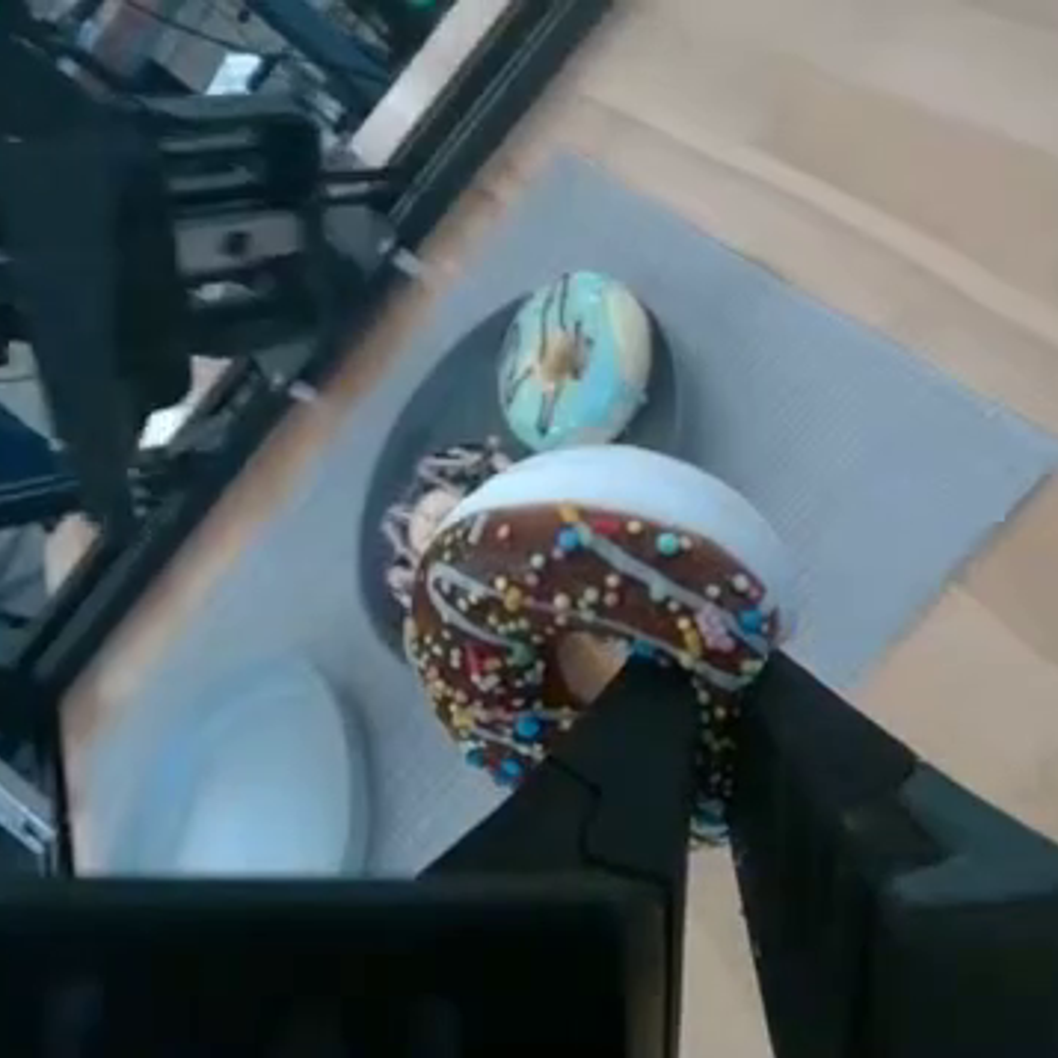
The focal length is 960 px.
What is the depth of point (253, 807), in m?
0.48
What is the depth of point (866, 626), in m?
0.32
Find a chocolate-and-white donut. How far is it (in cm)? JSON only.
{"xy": [609, 546], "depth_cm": 9.5}
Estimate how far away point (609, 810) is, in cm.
6.6
